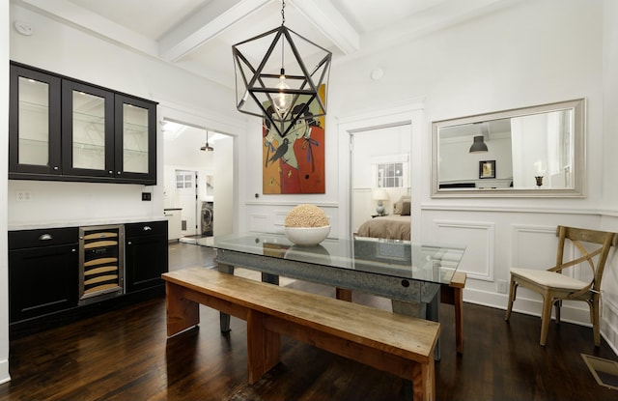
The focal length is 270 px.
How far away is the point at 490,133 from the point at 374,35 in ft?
6.12

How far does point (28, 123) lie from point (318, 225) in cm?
278

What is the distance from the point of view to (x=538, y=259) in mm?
2648

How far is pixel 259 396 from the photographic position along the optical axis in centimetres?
156

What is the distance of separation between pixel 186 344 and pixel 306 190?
2636 millimetres

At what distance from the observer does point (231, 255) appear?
2221mm

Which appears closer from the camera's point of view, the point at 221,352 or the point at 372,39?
the point at 221,352

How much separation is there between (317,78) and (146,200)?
2.88 metres

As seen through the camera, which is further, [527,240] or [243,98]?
[527,240]

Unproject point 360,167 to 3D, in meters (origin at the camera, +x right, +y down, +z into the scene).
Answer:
(1.43, -0.91, 7.53)

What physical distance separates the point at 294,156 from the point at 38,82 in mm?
2945

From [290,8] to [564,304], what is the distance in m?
4.01

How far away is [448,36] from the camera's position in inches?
122

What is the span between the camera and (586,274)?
2.42m

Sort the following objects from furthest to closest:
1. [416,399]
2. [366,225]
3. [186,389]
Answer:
[366,225] → [186,389] → [416,399]

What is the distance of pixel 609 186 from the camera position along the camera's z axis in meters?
2.24

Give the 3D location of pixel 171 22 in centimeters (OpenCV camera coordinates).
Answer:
(-164, -212, 325)

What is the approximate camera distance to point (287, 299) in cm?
173

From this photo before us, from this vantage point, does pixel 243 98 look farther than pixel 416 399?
Yes

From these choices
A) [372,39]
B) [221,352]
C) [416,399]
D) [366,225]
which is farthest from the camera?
[366,225]

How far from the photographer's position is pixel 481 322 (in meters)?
2.52

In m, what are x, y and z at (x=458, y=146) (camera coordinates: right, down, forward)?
(1.66, -0.60, 3.04)

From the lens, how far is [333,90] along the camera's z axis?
397 cm
